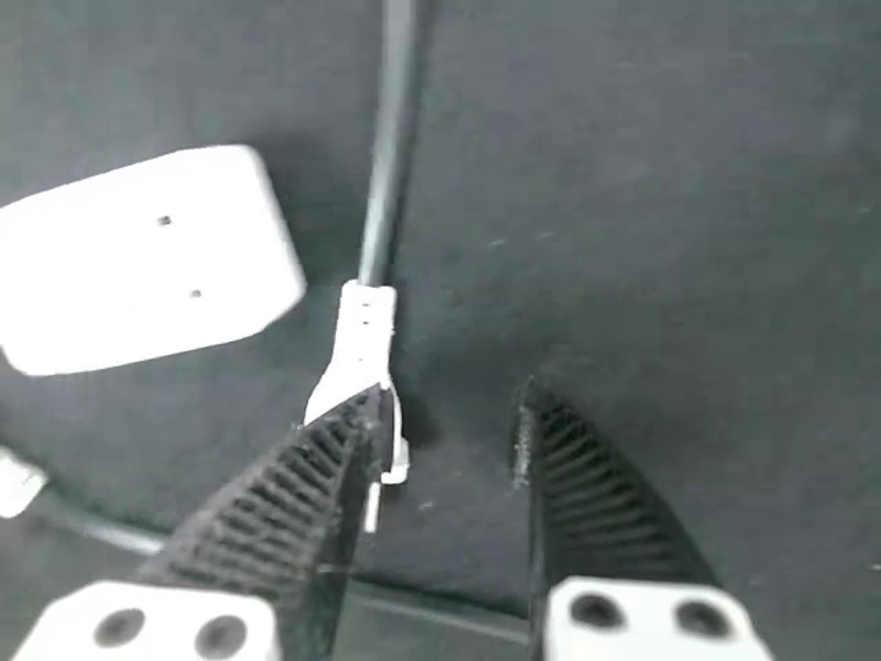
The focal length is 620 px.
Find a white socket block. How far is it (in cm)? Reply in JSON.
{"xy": [138, 262], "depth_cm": 10.7}
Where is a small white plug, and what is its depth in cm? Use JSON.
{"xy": [358, 358], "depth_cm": 13.0}
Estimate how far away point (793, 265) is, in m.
0.122
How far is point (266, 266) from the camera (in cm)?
10.8
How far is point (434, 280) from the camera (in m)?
0.125
